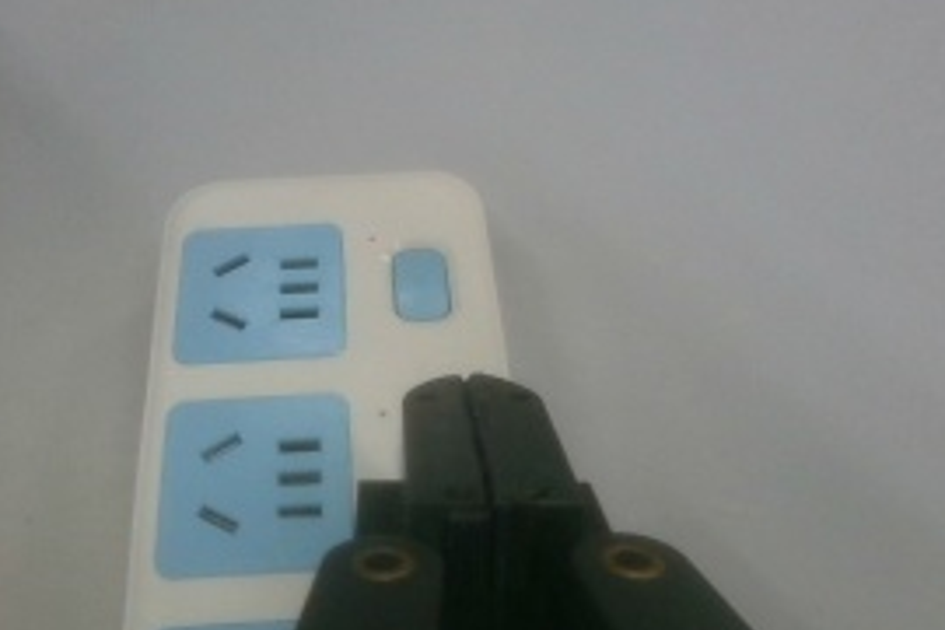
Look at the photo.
Question: Width across the small blue switch, please.
Answer: 12 mm

